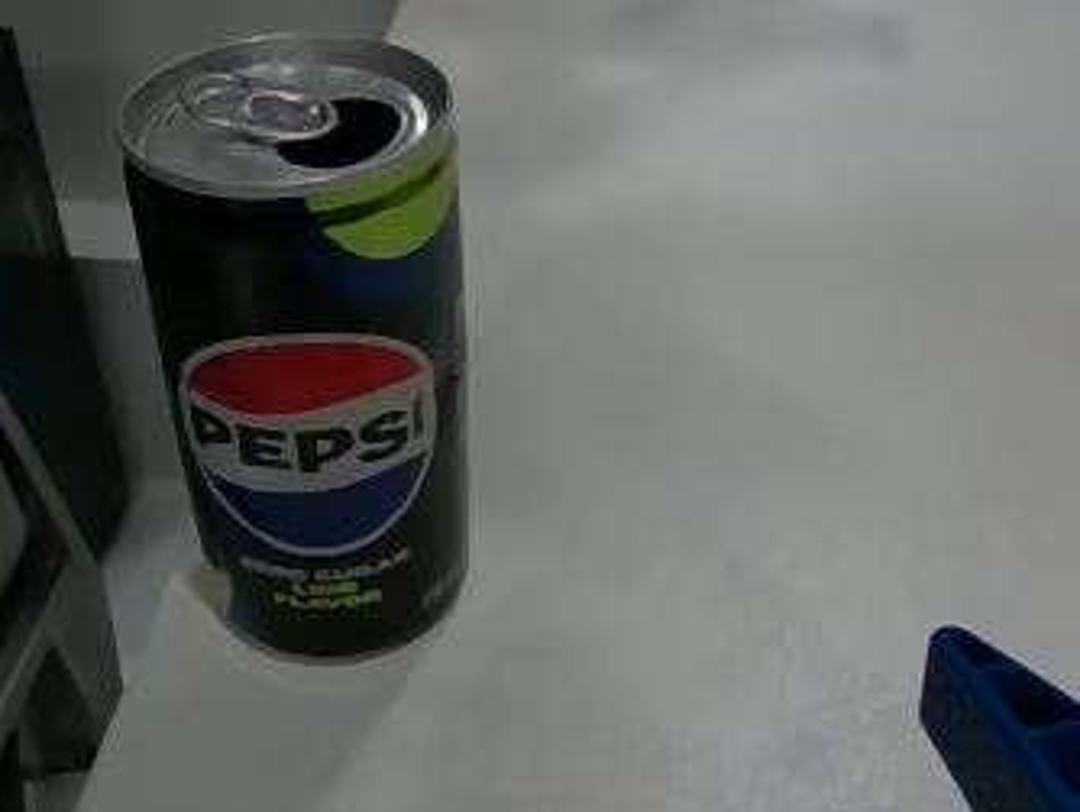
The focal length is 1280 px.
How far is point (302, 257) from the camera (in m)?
0.18
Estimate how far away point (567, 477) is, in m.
0.27
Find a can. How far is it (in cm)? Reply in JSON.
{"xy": [299, 250], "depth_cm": 18.0}
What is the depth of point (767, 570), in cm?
24.9
